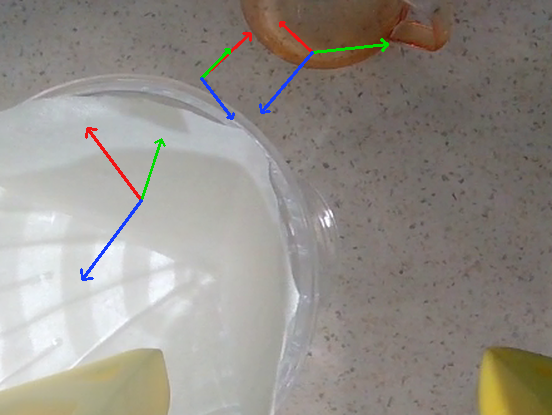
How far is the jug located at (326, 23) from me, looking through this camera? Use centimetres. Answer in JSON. {"result_cm": 29.7}
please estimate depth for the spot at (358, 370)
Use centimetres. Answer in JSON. {"result_cm": 28.3}
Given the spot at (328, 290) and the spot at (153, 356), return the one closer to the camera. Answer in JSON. {"result": "spot at (153, 356)"}
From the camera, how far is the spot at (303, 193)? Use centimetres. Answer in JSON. {"result_cm": 29.5}
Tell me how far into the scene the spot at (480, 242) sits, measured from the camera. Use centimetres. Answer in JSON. {"result_cm": 27.9}
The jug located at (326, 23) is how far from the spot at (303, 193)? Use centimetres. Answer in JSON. {"result_cm": 10.6}
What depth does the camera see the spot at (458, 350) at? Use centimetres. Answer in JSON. {"result_cm": 27.6}
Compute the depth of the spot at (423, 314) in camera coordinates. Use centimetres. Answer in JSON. {"result_cm": 28.0}
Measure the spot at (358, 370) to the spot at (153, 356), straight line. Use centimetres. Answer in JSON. {"result_cm": 21.7}
